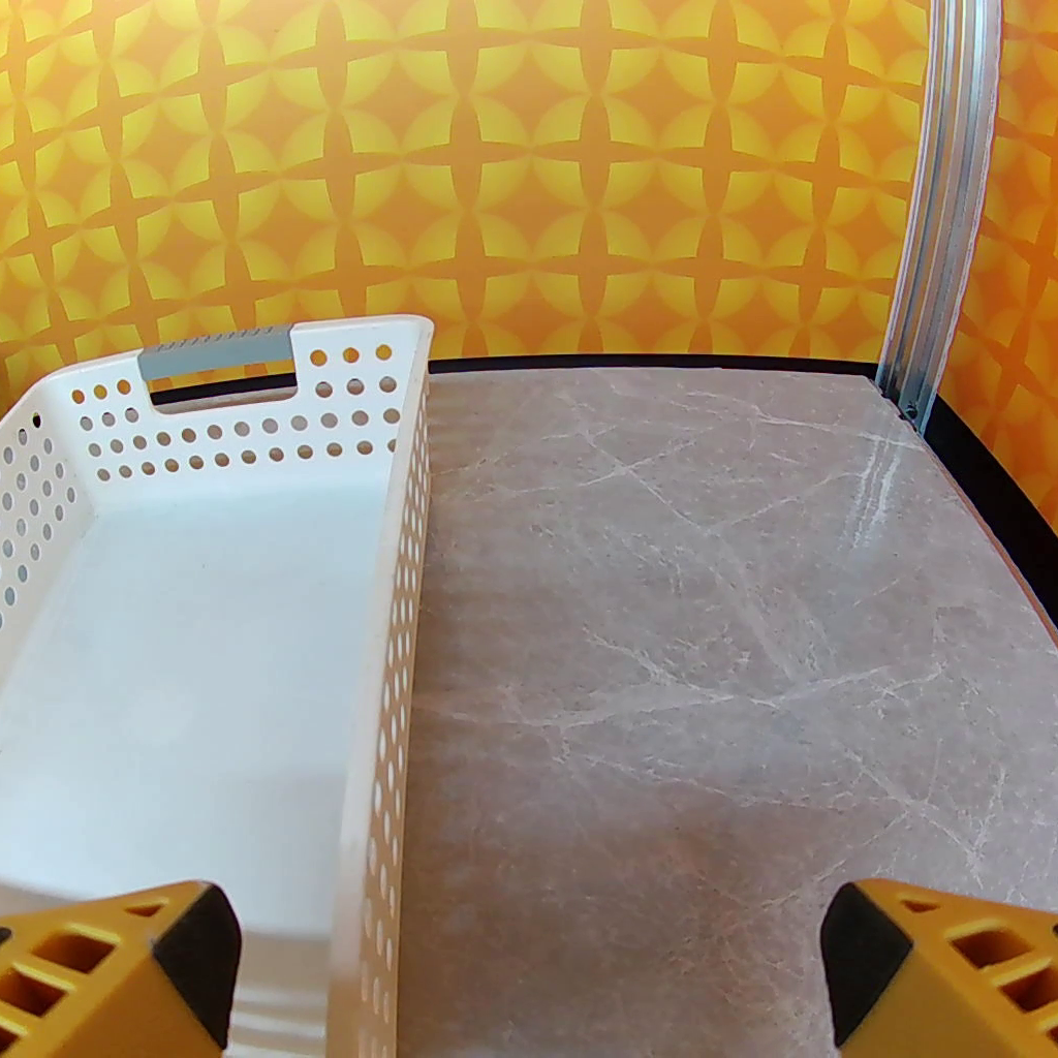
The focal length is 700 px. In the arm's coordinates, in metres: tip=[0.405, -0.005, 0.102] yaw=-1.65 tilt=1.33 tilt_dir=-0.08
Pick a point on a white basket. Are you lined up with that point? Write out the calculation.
White basket: at (128, 662)
Spot straight below the gripper: (521, 1028)
Gap right in the image ≈ -0.156 m
Gap up in the image ≈ 0.125 m
Image right, in the arm's axes = (cos(yaw), sin(yaw)) = (cos(-1.65), sin(-1.65)) = (-0.079, -0.997)
Image up, in the arm's axes = (-sin(yaw), cos(yaw)) = (0.997, -0.079)
Move = gap right · image right + gap up · image up = -0.156 · (-0.079, -0.997) + 0.125 · (0.997, -0.079) = (0.137, 0.146) m
Goal = tip + move = (0.405, -0.005) + (0.137, 0.146) = (0.542, 0.141) m
Distance to move = √(0.137² + 0.146²) = 0.200 m
Lined up (within 0.02 m)? 0.200 ≥ 0.02, so no
